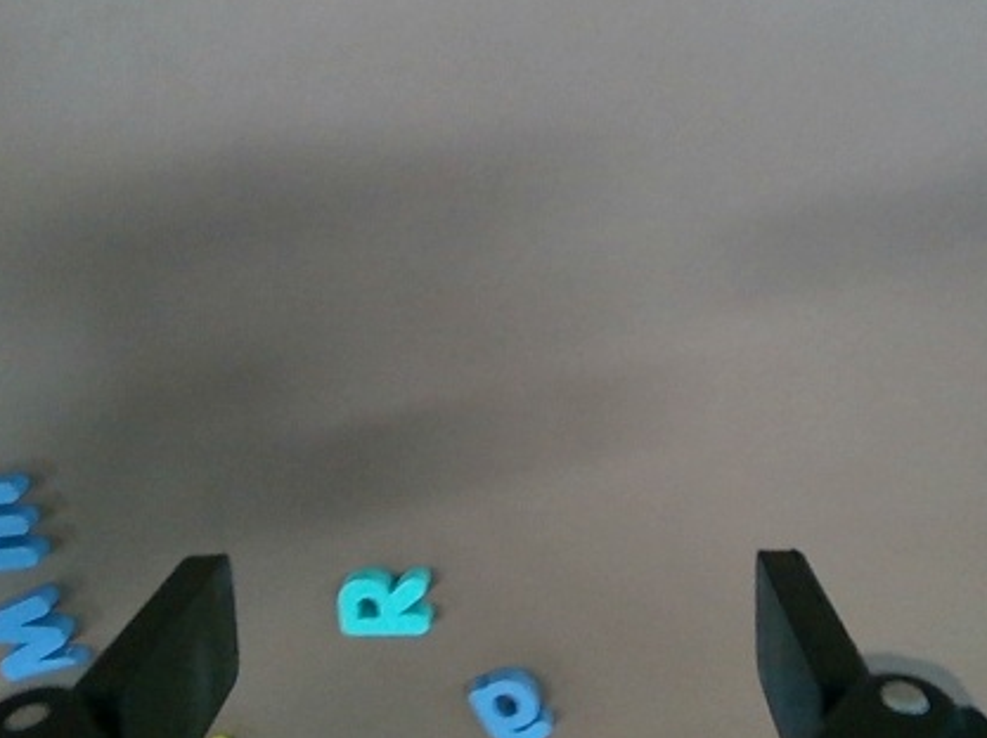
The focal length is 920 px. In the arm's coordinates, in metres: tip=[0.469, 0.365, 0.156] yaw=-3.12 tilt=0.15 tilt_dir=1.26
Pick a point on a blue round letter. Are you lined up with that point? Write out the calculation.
Blue round letter: pixel (510, 703)
Going straight down, the gripper lands at: (543, 289)
Offset right in the picture ≈ -0.016 m
Offset up in the picture ≈ -0.175 m
Picture right, in the arm's axes = (cos(yaw), sin(yaw)) = (cos(-3.12), sin(-3.12)) = (-1.000, -0.022)
Picture up, in the arm's axes = (-sin(yaw), cos(yaw)) = (0.022, -1.000)
Move = offset right * picture right + offset up * picture up = -0.016 * (-1.000, -0.022) + (-0.175) * (0.022, -1.000) = (0.012, 0.175) m
Target = tip + move = (0.469, 0.365) + (0.012, 0.175) = (0.481, 0.540) m
Length of the move = sqrt(0.012^2 + 0.175^2) = 0.175 m
Lined up (within 0.02 m)? 0.175 >= 0.02, so no
